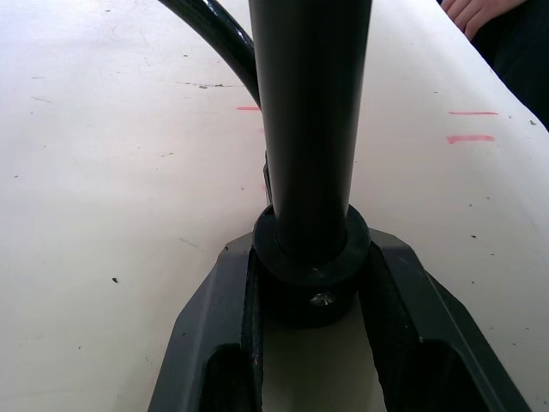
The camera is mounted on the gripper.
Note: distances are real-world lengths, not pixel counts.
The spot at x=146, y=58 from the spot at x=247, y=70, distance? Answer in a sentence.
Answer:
The spot at x=247, y=70 lies at a distance from the spot at x=146, y=58 of about 5.3 in.
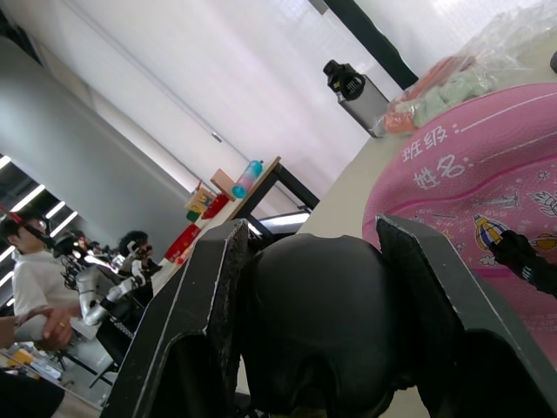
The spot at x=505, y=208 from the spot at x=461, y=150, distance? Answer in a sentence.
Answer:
The spot at x=461, y=150 lies at a distance from the spot at x=505, y=208 of about 1.6 in.
